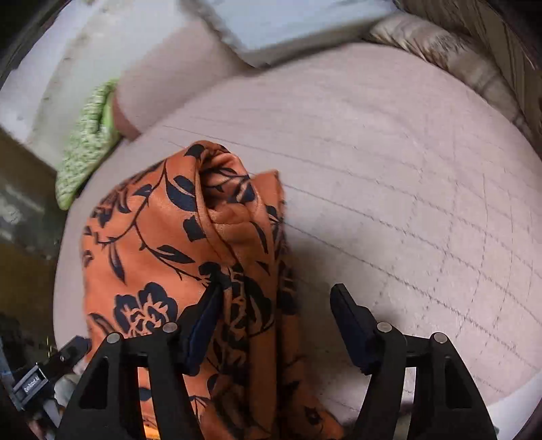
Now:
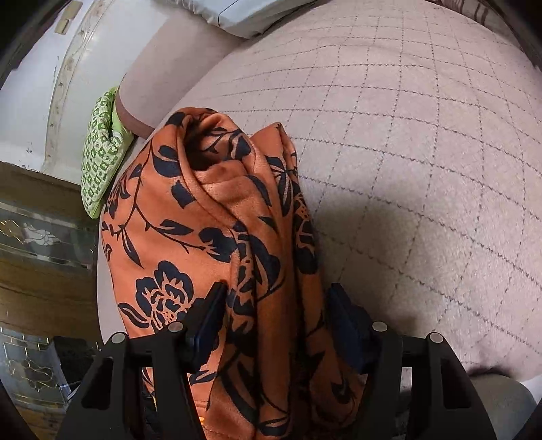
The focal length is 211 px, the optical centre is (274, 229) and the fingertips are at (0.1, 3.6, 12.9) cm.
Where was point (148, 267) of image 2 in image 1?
[132, 285]
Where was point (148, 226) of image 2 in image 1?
[143, 246]
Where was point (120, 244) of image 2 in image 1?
[104, 255]
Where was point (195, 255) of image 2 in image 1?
[188, 283]
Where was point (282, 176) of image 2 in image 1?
[276, 225]
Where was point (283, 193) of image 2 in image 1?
[275, 241]
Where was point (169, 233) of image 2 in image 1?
[166, 258]
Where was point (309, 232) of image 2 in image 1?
[290, 278]
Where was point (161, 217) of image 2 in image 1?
[161, 242]
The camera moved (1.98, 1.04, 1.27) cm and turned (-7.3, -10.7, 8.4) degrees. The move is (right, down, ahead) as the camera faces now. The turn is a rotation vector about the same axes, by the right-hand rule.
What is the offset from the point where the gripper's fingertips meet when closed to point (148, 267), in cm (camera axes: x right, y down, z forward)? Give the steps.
In image 1: (132, 285)
Lens distortion: too large to triangulate
Depth by eye ≈ 12.1 cm
Right of the camera ≈ -8.4 cm
Down from the camera ≈ 2.6 cm
Offset = (right, down, depth) - fingertips = (-8.4, 2.6, 12.1) - (0.1, 3.6, 12.9) = (-8.5, -1.0, -0.8) cm
Would the fingertips close on that exact spot? no
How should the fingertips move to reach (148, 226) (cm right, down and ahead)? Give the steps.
In image 1: (143, 246)
Lens distortion: large, but it mostly cancels out here
With the camera's turn undone = (143, 246) rotated by (7.3, 10.7, -8.4) degrees = (195, 233)
Parallax in x = 195 - 148 = 47 px
Pixels from centre = 195 - 274 = -79 px
Depth = (focal length × move right - pixels from centre × move ahead) / parallax = (211 × 1.98 - (-79) × 1.27) / 47 = (417.78 - (-100.33)) / 47 = 518.11 / 47 = 11.0 cm
Right of the camera ≈ -7.6 cm
Down from the camera ≈ -0.2 cm
Offset = (right, down, depth) - fingertips = (-7.6, -0.2, 11.0) - (0.1, 3.6, 12.9) = (-7.7, -3.8, -1.9) cm
Would the fingertips close on that exact spot? no
